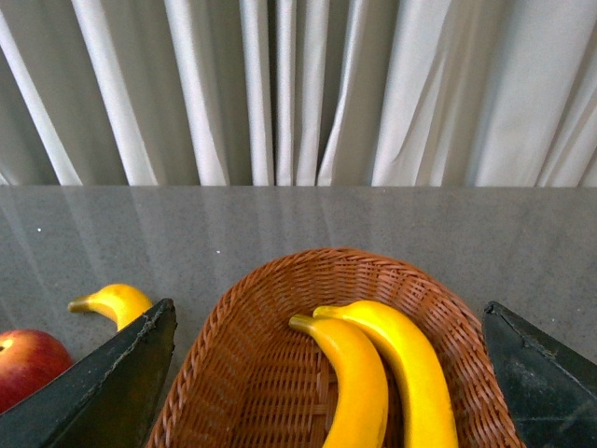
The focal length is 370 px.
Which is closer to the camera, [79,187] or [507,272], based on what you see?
[507,272]

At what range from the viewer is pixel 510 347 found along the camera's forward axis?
0.088m

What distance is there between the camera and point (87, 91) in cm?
62.7

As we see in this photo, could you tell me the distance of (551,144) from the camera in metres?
0.607

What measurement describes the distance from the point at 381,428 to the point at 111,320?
0.997 ft

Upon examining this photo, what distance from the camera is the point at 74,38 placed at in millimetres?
576

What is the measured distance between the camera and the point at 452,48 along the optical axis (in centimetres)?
51.4

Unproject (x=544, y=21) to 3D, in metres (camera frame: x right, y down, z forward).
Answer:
(0.334, -0.281, 0.500)

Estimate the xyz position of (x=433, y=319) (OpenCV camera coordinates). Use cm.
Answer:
(12.6, 8.5, 34.7)

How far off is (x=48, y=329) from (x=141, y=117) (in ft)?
1.202

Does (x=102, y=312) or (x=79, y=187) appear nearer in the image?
(x=102, y=312)

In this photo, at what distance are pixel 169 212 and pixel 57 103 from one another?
0.264m

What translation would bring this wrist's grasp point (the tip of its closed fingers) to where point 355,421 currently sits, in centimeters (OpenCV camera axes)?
(3.2, 11.1, 15.5)

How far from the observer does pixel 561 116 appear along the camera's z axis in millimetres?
574

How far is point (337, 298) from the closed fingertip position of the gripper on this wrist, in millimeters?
305

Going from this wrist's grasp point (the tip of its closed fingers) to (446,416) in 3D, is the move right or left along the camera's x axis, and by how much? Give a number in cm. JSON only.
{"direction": "right", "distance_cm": 9.7}

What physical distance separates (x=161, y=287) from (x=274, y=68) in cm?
36.6

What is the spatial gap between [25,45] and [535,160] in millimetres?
824

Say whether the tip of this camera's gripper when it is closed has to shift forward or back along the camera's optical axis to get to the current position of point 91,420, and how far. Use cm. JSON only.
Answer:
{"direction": "back", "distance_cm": 3.5}

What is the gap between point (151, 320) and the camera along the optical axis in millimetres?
86

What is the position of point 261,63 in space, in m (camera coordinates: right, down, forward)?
(-0.055, -0.247, 0.551)

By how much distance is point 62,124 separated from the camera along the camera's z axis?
2.062 feet

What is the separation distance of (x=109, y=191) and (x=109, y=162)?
0.074 m

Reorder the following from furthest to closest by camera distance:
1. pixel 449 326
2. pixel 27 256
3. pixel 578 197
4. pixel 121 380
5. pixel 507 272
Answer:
pixel 578 197 > pixel 27 256 > pixel 507 272 > pixel 449 326 > pixel 121 380

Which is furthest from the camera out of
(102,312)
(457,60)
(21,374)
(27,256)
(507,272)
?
(457,60)

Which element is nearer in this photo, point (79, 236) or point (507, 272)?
point (507, 272)

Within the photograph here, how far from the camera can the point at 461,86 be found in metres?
0.567
